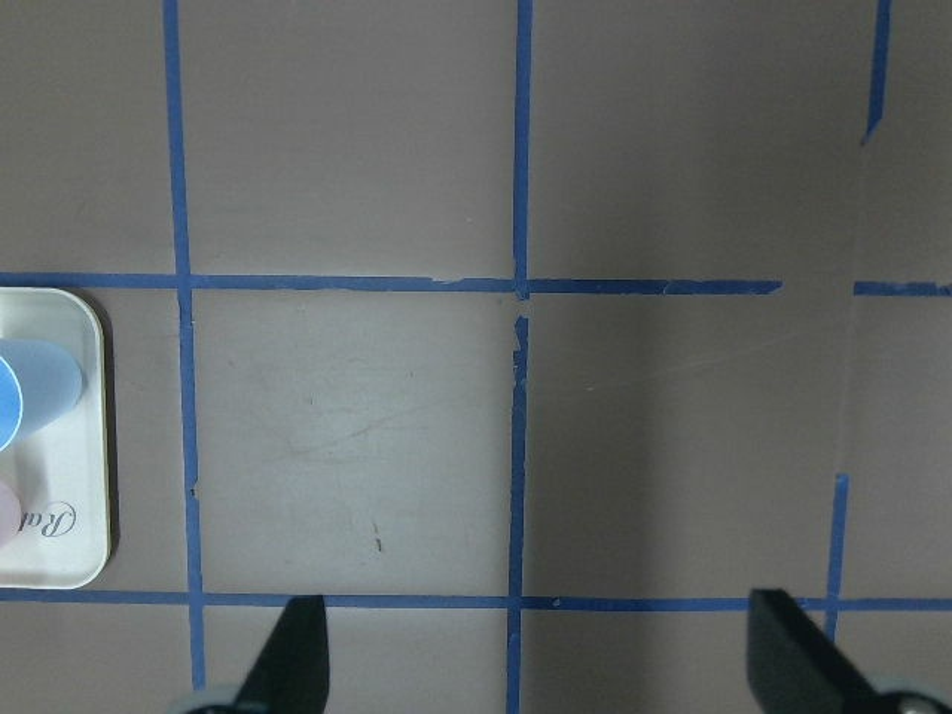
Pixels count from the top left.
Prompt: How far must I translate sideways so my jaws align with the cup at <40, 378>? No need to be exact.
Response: Probably 0.30m to the left.

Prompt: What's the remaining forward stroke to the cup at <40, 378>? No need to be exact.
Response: The cup at <40, 378>: 0.28m.

